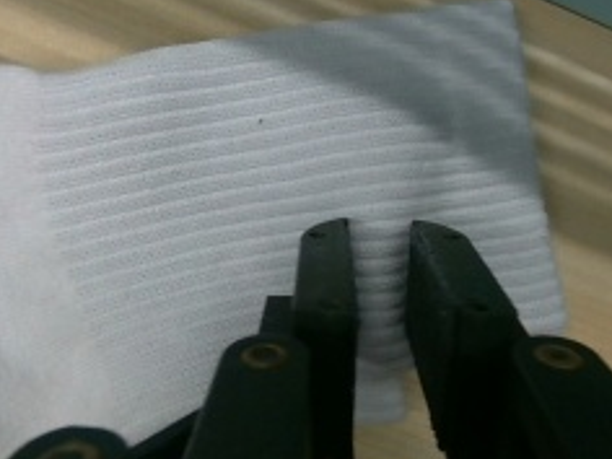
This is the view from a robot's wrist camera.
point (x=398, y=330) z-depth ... 10.3 centimetres.
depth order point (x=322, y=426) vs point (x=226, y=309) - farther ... Point (x=226, y=309).
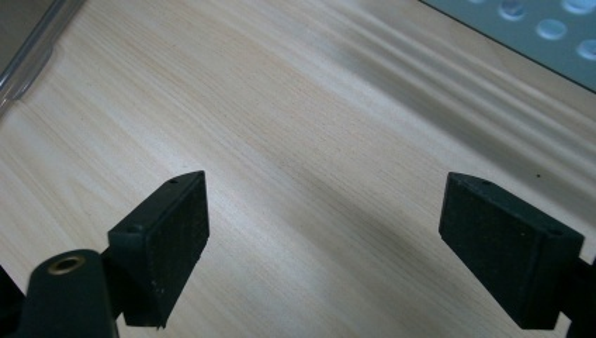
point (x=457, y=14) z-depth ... 13.4 centimetres.
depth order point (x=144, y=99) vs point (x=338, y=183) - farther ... Point (x=144, y=99).
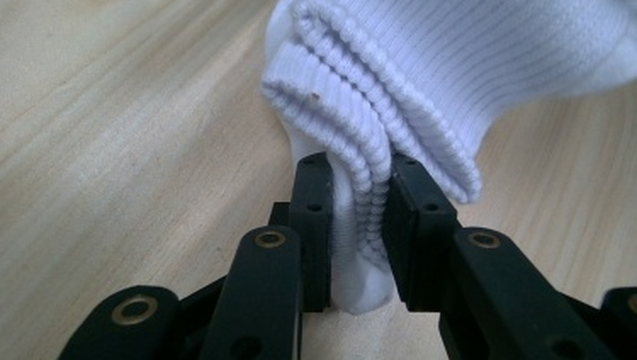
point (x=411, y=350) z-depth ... 11.2 centimetres.
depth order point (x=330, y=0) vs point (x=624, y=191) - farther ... Point (x=624, y=191).
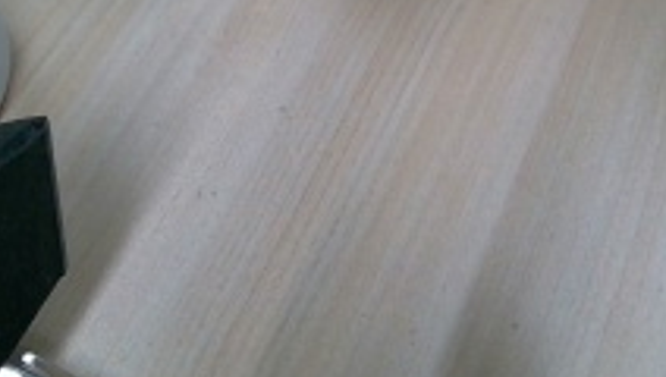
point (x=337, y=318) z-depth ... 14.5 centimetres.
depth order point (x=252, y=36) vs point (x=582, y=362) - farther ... Point (x=252, y=36).
